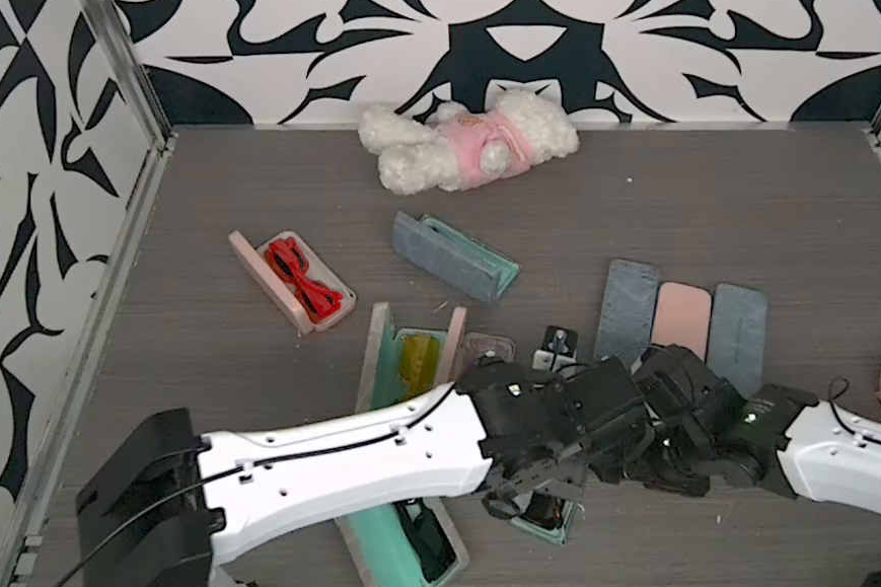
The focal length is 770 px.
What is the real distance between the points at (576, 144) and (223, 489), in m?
0.781
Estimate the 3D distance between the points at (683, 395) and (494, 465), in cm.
23.0
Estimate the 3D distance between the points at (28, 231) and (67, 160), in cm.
12.3
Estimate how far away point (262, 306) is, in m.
1.013
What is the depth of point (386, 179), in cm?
102.3
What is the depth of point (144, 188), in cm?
121.7
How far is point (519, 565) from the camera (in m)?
0.821
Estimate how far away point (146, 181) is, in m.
1.224
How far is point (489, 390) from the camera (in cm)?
53.7
